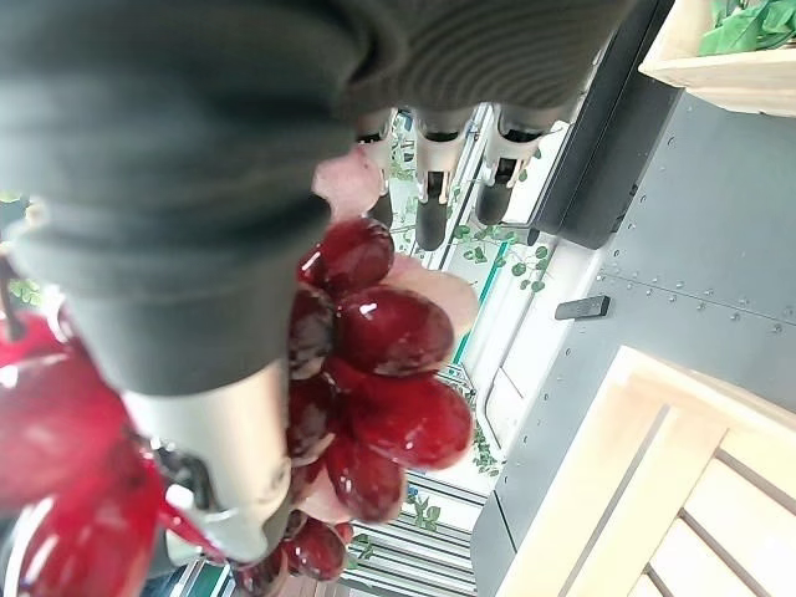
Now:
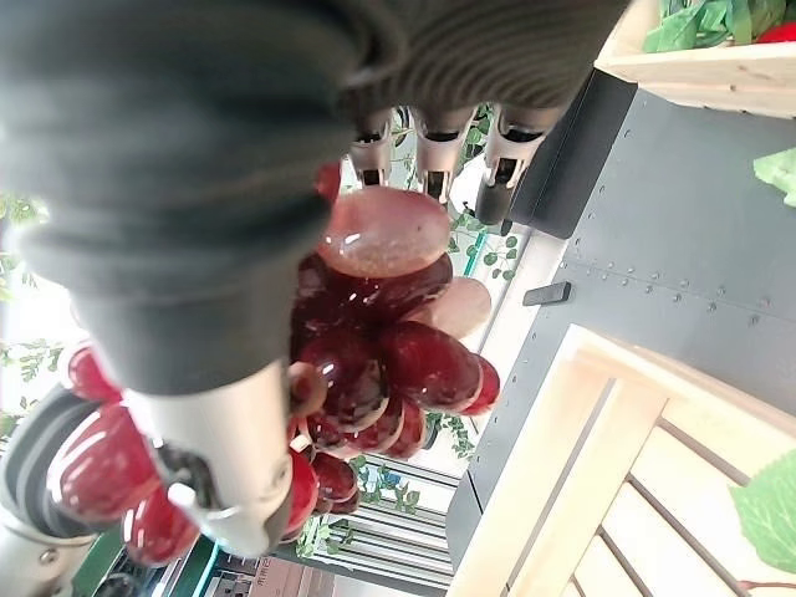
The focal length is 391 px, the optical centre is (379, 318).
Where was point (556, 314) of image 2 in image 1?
[593, 329]
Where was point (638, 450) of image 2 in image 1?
[693, 484]
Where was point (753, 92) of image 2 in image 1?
out of view
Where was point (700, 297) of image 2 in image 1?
[763, 317]
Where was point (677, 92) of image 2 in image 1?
[731, 97]
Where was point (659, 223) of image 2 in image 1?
[711, 235]
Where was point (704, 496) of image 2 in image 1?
[770, 538]
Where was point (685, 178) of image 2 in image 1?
[741, 188]
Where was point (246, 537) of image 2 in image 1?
on the gripper
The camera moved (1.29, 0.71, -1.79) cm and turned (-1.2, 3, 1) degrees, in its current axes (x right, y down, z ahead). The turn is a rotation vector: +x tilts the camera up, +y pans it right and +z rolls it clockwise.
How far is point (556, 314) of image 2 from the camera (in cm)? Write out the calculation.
In image 1: (593, 329)
Lens distortion: small
With the camera's turn undone = (593, 329) rotated by (1.2, -3, -1) degrees = (567, 317)
Parallax in x = 567 - 556 = 11 px
Pixels from centre = 567 - 379 = 188 px
Depth = (focal length * move right - pixels from centre * move ahead) / parallax = (391 * 1.29 - 188 * (-1.79)) / 11 = (504.39 - (-336.52)) / 11 = 840.91 / 11 = 76.4 cm
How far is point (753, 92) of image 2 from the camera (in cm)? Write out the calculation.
In image 1: out of view, so can't triangulate
Estimated depth: about 35.7 cm
